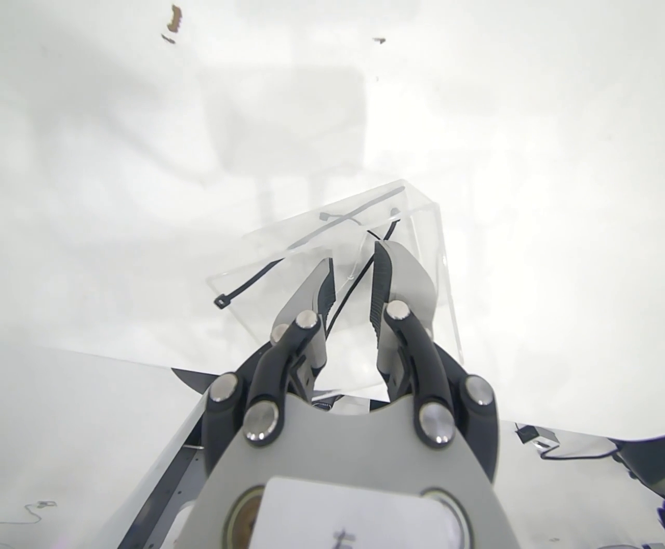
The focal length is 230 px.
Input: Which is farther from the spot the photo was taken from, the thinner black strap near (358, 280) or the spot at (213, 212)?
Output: thinner black strap near (358, 280)
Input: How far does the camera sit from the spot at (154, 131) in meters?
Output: 0.103
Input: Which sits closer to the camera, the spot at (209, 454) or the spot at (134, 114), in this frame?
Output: spot at (209, 454)
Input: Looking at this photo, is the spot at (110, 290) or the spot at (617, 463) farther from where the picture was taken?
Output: spot at (617, 463)
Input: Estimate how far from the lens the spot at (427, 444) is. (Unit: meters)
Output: 0.055
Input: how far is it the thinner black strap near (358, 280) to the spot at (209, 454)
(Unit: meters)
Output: 0.102
